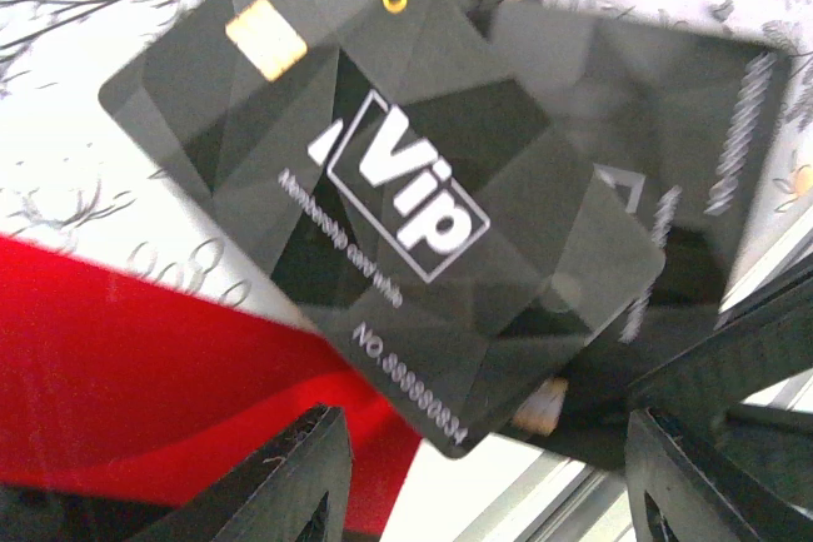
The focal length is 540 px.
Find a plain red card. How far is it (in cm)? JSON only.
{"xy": [85, 354], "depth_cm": 8.7}
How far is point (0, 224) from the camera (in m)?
0.081
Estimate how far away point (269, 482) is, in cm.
6.6
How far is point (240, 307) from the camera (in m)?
0.097
